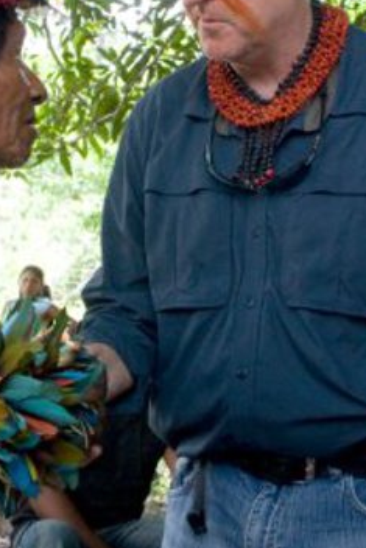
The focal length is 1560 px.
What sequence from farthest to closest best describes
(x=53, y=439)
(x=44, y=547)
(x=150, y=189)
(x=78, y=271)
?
(x=78, y=271) → (x=44, y=547) → (x=150, y=189) → (x=53, y=439)

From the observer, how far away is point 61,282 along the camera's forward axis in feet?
85.0

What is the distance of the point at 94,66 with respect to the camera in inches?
294

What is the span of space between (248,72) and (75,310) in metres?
18.1

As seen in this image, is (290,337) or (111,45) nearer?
(290,337)

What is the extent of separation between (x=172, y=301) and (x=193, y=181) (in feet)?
0.72

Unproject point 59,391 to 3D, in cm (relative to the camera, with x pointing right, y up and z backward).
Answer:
(-19, -18, -241)

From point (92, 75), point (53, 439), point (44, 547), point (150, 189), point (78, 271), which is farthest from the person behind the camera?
point (78, 271)

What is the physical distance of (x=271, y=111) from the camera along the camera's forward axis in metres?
2.72

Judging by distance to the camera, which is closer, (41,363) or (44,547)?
(41,363)

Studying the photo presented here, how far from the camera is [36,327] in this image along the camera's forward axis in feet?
7.96

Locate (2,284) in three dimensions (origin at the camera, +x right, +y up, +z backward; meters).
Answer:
(-3.19, -0.18, -27.47)

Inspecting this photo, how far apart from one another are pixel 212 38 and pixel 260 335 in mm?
526

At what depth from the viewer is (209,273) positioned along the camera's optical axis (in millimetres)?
2713

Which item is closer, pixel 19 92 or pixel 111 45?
pixel 19 92

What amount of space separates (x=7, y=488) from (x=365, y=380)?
62cm

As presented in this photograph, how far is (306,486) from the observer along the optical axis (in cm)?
257

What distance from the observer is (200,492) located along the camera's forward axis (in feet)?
8.91

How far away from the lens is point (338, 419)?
2.53m

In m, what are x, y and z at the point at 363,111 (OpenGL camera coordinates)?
(0.31, 0.28, -2.64)

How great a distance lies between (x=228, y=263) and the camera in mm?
2701

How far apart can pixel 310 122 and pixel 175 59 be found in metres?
4.55

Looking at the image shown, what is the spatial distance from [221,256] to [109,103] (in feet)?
15.0
